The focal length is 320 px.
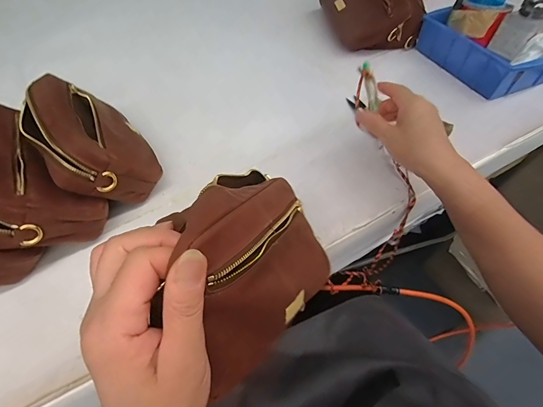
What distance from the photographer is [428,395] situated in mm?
431

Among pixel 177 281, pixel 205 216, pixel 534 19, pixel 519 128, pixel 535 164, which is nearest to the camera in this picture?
pixel 177 281

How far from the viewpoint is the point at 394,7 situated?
1.895 feet

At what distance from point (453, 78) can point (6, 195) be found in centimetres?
67.8

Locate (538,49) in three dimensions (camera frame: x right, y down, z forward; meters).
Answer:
(0.398, -0.232, 0.503)

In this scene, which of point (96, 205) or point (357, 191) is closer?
point (96, 205)

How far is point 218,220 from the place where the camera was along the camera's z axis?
19.0 cm

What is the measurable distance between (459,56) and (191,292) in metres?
0.60

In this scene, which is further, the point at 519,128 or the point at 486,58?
the point at 519,128

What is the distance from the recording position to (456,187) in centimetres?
35.4

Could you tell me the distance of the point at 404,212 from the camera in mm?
424

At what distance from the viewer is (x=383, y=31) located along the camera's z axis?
58.8cm

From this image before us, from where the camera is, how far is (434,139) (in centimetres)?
35.4

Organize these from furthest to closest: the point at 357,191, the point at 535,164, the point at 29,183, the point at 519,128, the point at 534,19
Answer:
the point at 535,164 → the point at 519,128 → the point at 534,19 → the point at 357,191 → the point at 29,183

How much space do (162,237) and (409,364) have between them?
0.41 m

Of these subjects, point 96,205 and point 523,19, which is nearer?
point 96,205

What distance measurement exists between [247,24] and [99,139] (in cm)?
44.0

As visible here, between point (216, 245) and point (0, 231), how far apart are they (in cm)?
26.2

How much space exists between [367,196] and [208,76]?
1.202 ft

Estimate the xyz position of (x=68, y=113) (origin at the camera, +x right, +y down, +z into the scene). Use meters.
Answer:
(-0.243, -0.107, 0.364)

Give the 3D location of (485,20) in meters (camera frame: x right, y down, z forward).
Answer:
(0.354, -0.307, 0.551)

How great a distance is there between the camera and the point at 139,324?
0.16 metres

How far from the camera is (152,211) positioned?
0.41 metres
